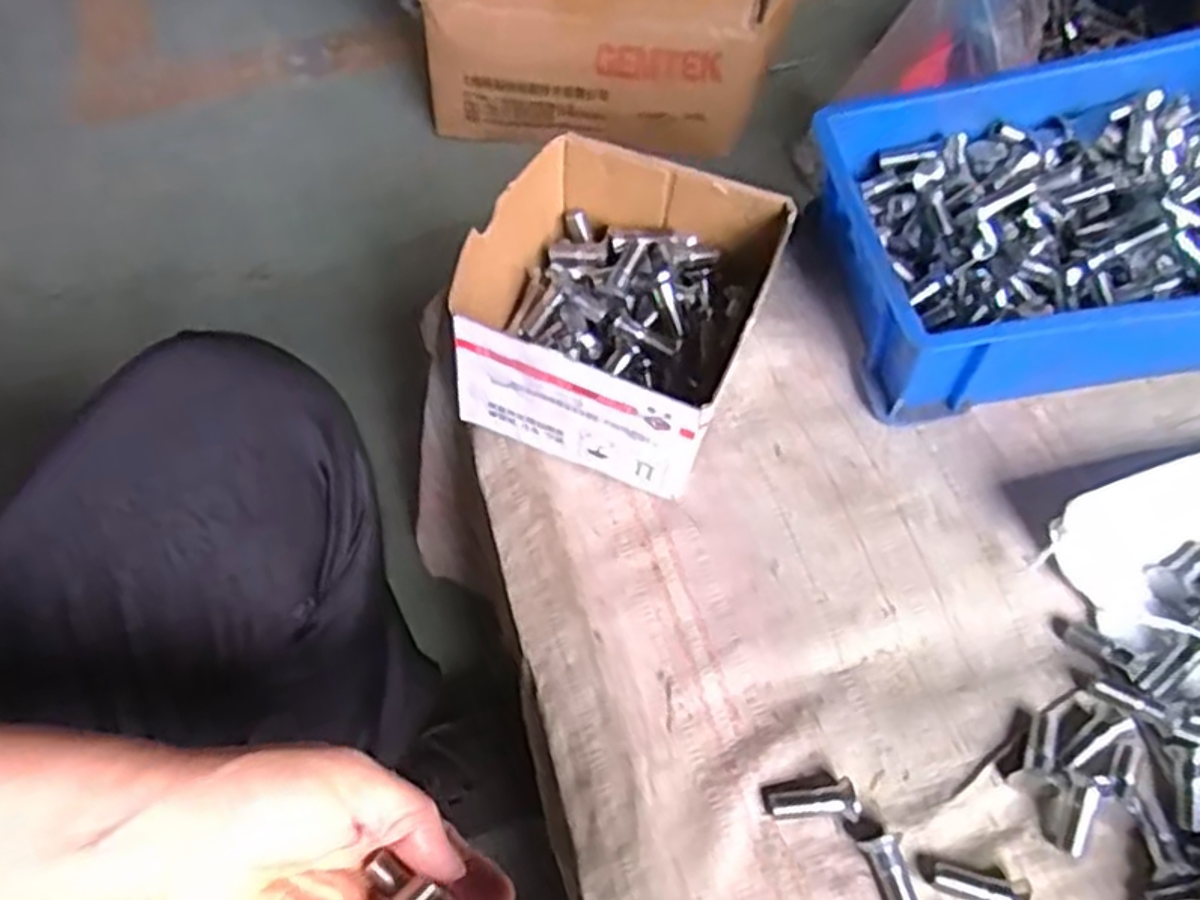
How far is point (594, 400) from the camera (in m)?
0.447
